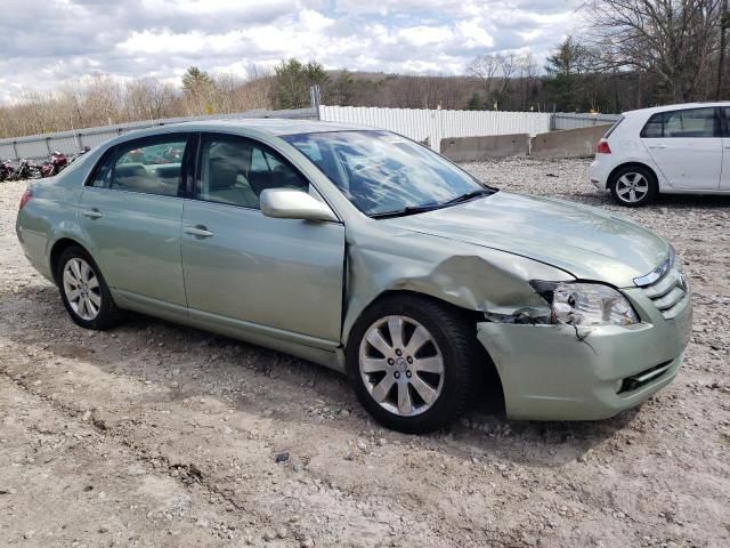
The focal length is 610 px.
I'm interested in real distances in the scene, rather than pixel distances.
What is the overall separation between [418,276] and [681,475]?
58.9 inches

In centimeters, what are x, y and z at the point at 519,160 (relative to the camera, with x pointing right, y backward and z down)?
(422, -1661, -310)

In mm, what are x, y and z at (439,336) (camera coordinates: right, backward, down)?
(361, -2943, 300)

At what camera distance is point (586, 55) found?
33.4 m

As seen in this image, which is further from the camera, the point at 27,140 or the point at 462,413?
the point at 27,140

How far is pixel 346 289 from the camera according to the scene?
3.28 m

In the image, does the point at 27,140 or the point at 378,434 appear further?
the point at 27,140

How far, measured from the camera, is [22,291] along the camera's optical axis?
619 cm

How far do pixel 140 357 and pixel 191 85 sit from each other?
37.1 metres

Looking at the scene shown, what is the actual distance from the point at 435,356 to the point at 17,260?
663 cm

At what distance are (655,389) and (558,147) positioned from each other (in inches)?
591

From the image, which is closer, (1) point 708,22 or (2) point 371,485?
(2) point 371,485

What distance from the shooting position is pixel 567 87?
2259 inches

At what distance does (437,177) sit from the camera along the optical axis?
4.07 m

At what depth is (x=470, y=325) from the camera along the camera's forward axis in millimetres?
2971

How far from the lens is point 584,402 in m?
2.81

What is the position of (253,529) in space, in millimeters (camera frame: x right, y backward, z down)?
(-463, -2533, 1061)

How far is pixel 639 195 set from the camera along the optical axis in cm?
926

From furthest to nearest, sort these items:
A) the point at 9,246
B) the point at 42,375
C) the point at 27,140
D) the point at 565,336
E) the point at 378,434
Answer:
the point at 27,140 > the point at 9,246 > the point at 42,375 > the point at 378,434 > the point at 565,336

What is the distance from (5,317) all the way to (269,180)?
10.8ft

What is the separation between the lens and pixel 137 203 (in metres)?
4.30

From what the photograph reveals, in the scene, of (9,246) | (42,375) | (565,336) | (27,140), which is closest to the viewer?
(565,336)

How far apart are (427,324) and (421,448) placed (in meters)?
0.63
